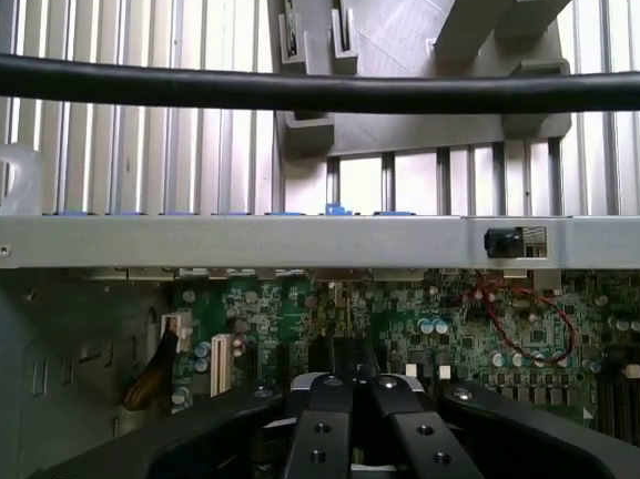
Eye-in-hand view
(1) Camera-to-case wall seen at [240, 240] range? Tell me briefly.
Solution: About 13.9 cm.
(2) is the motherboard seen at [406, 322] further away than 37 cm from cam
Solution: nope
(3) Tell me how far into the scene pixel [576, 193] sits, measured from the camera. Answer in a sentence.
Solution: It's roughly 31.1 cm from the lens.
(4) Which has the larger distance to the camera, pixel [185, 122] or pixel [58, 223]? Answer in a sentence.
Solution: That would be pixel [185, 122].
